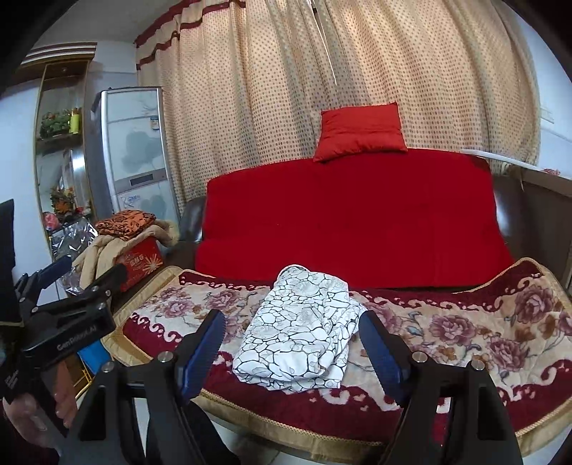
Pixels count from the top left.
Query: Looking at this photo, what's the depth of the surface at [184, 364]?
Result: 75 mm
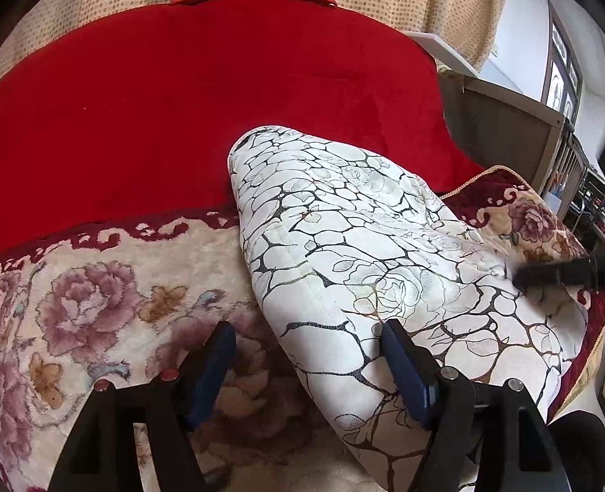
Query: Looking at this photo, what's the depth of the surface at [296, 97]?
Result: 429 mm
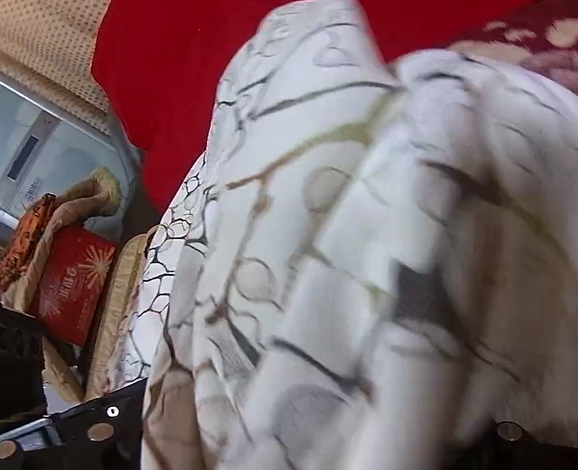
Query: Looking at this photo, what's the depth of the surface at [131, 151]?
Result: 1066 mm
